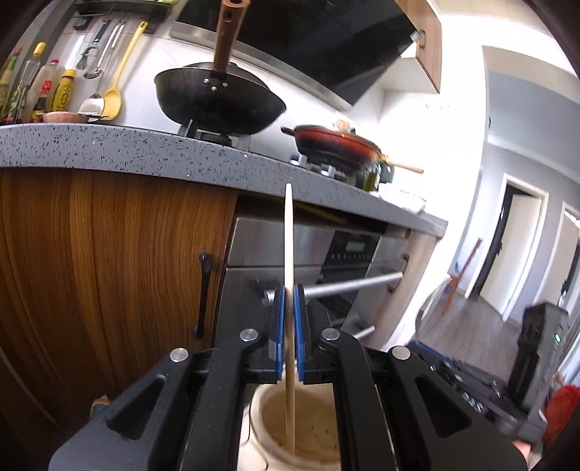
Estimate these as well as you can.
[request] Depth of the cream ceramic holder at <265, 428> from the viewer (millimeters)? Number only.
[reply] 90
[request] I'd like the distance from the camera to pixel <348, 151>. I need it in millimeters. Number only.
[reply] 634
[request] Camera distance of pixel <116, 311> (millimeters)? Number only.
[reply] 228
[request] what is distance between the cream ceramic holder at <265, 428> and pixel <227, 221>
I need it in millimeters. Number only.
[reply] 242
